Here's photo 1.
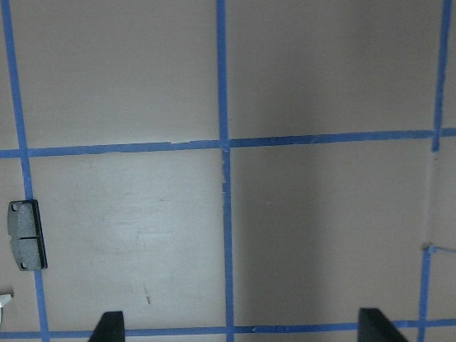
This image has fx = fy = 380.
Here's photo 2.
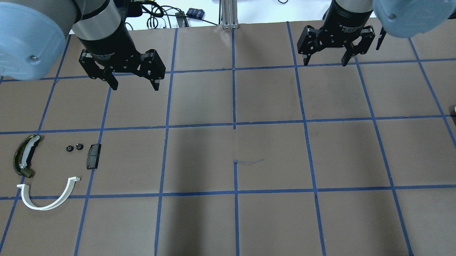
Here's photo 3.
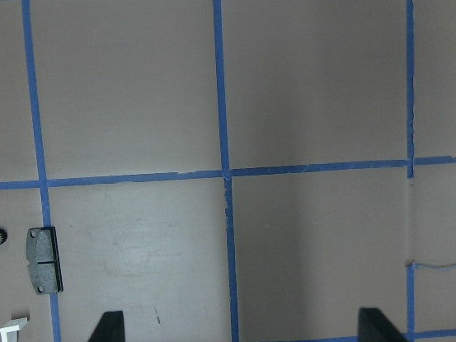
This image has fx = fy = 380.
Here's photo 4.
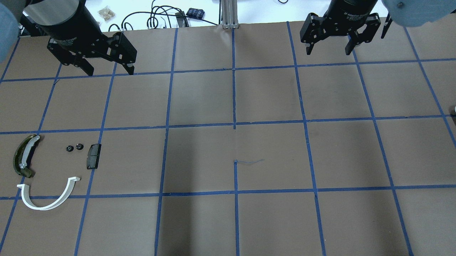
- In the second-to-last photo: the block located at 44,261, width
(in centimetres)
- 4.1 cm
